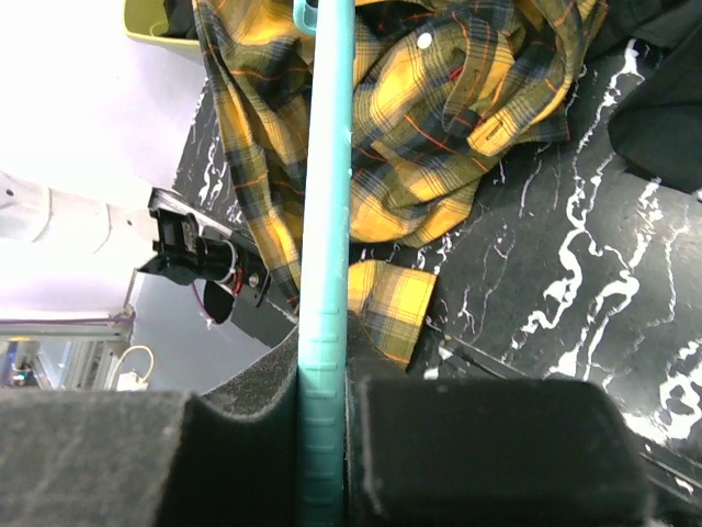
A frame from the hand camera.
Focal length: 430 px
[INFO] the spot at pixel x=656, y=290 depth value: 32 cm.
[INFO] deeper object, the spot at pixel x=181, y=369 vs the spot at pixel x=611, y=198: The spot at pixel x=181, y=369.
[INFO] range to the spot at pixel x=567, y=195: 37 cm.
[INFO] camera-nearest of the spot at pixel x=659, y=120 and the spot at pixel x=291, y=366: The spot at pixel x=291, y=366.
[INFO] camera-to-spot at pixel x=499, y=135 distance: 34 cm.
[INFO] est. distance the spot at pixel x=499, y=135 to the spot at pixel x=656, y=290: 17 cm.
